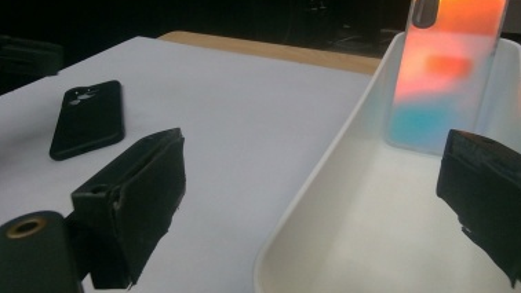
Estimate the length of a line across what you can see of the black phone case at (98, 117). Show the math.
Physical size ≈ 8.0 cm
Edges: (57, 126), (123, 113)
Size in pixels = √((123 - 57)² + (126 - 113)²) = 67 px
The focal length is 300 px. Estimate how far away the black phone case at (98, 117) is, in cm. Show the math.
Distance = focal length × physical size / size in pixels = 300 × 8.0 / 67 = 35.8 cm
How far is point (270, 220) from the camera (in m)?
0.242
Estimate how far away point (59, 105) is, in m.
0.430
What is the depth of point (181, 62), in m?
0.508
